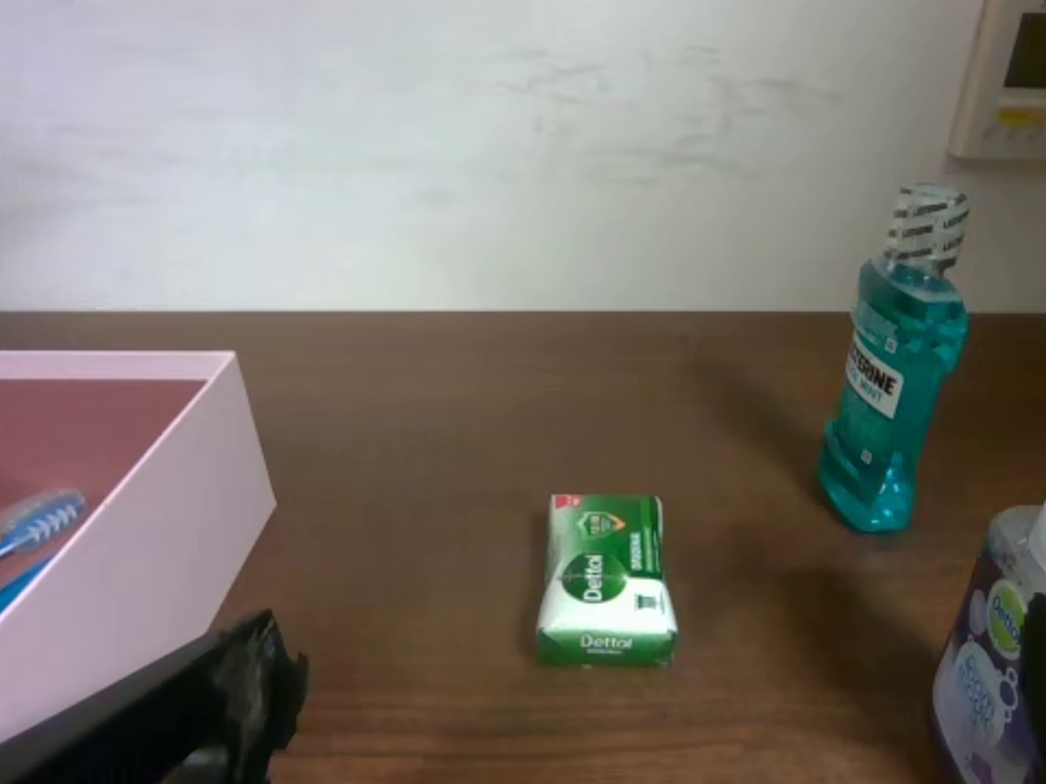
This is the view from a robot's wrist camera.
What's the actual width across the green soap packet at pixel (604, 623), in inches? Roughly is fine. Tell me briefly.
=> Around 2 in, I'd say.
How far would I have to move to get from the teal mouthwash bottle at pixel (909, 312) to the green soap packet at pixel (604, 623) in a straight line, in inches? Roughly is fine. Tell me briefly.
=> About 8 in.
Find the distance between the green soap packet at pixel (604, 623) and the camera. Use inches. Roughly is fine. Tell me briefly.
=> That's 11 in.
